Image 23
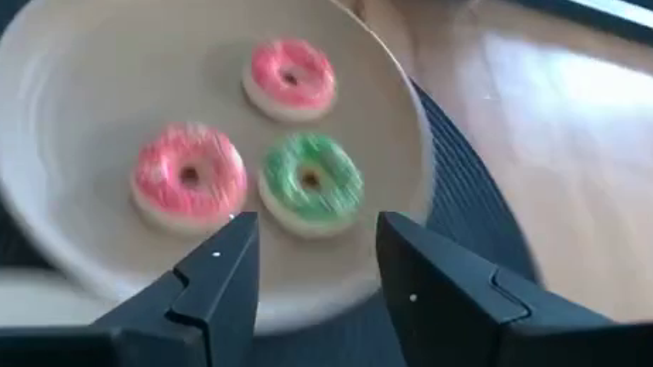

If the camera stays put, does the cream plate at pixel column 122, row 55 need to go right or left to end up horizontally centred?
Right

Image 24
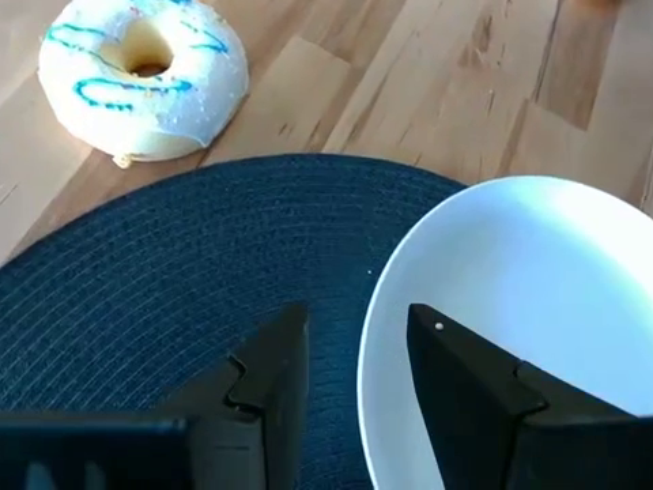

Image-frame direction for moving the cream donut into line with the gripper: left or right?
Right

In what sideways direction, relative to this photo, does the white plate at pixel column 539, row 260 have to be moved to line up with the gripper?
Left

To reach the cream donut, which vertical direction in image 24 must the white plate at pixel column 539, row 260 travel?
Up

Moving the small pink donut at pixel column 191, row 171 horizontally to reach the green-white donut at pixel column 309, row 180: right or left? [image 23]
Right

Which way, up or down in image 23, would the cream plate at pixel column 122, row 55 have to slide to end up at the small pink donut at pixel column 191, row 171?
Down

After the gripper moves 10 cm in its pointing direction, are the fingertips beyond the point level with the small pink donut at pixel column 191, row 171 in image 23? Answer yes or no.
Yes

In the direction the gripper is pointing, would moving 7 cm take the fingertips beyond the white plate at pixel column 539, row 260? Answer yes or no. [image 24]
No

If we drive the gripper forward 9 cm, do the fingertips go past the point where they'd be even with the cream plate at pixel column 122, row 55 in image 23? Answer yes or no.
No

